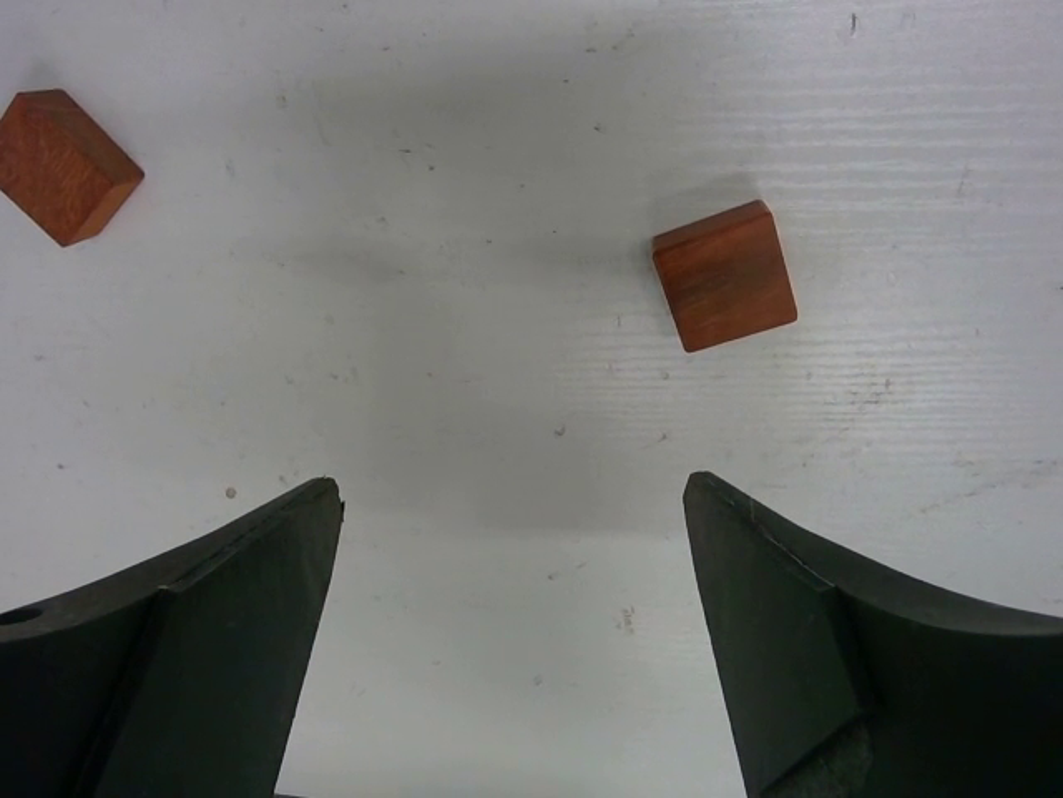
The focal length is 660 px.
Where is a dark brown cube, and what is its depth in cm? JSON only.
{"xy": [68, 175], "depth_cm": 17.5}
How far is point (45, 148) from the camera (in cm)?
17.2
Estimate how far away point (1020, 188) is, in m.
0.155
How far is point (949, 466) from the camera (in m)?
0.195
